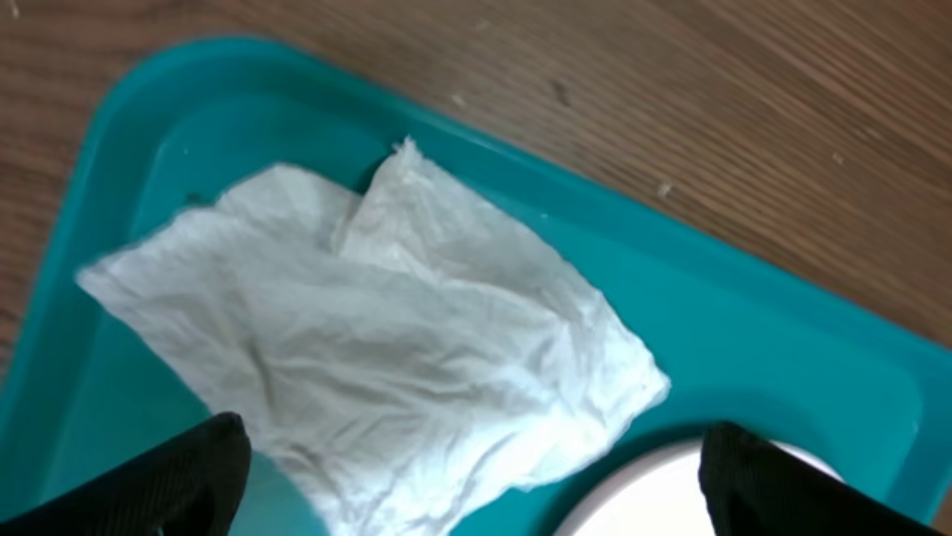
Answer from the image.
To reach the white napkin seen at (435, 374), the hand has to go left.
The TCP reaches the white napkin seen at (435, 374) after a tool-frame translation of 0.015 m to the left, 0.044 m down and 0.077 m forward.
